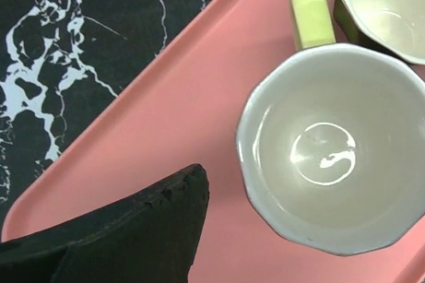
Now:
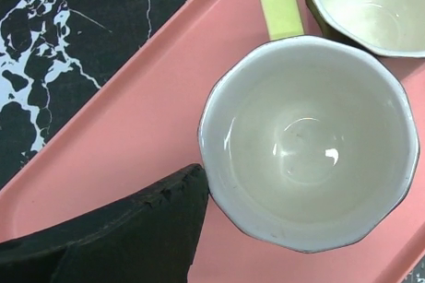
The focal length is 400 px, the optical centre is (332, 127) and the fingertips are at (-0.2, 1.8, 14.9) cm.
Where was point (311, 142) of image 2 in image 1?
[328, 147]
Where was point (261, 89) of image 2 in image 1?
[292, 96]
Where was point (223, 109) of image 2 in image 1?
[258, 114]
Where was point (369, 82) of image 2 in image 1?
[402, 89]
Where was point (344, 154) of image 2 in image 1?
[362, 159]
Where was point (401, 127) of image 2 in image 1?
out of view
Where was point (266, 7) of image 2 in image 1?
[299, 14]
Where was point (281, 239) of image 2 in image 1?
[317, 242]
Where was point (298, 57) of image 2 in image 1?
[332, 64]
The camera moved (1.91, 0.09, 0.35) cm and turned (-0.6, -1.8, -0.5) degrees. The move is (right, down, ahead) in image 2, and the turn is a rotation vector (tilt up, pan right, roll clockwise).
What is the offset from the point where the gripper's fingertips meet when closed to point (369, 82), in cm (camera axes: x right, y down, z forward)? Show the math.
In image 1: (402, 89)
Lens distortion: small
Corrected for the turn = (402, 89) rotated by (0.6, 1.8, 0.5) degrees = (415, 85)
Shift in x = 415 - 369 = 46 px
Pixels from centre = 415 - 332 = 83 px
Depth = (focal length × move right - pixels from centre × move ahead) / shift = (400 × 1.91 - 83 × 0.35) / 46 = (764 - 29.05) / 46 = 734.95 / 46 = 16.0 cm
Right of the camera = (x - centre x) × depth / focal length = (369 - 332) × 16.0 / 400 = 1.5 cm
Down from the camera = (y - centre y) × depth / focal length = (82 - 127) × 16.0 / 400 = -1.8 cm
From the fingertips = (right, down, depth) - fingertips = (1.5, -1.8, 16.0) - (-0.2, 1.8, 14.9) = (1.7, -3.6, 1.1) cm
Between the fingers? no
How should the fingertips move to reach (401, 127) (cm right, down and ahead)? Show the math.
In image 1: out of view, so can't triangulate
Estimated depth ≈ 15.2 cm
Right of the camera = (x - centre x) × depth / focal length = (401 - 332) × 15.2 / 400 = 2.6 cm
Down from the camera = (y - centre y) × depth / focal length = (127 - 127) × 15.2 / 400 = 0.0 cm
From the fingertips = (right, down, depth) - fingertips = (2.6, 0.0, 15.2) - (-0.2, 1.8, 14.9) = (2.8, -1.8, 0.3) cm
Between the fingers? no
